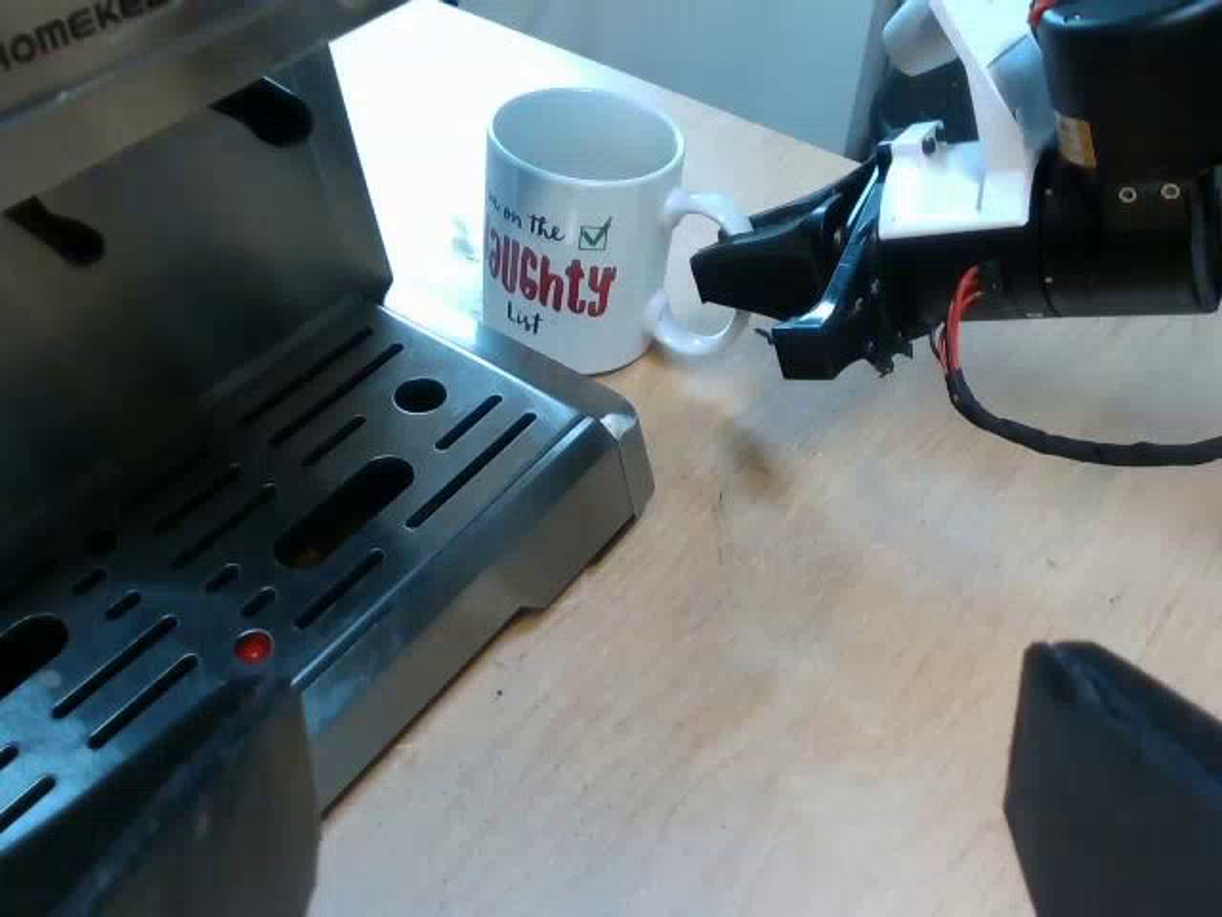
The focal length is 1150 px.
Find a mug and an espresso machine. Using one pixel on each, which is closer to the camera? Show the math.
Mug: at (571, 230), depth ≈ 43.8 cm
Espresso machine: at (172, 268), depth ≈ 36.7 cm
Comparison: 36.7 < 43.8
Closer: espresso machine
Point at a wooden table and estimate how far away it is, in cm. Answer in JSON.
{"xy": [821, 631], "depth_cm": 42.4}
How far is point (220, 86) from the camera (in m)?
0.224
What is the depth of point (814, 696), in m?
0.404
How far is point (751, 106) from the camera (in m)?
1.456
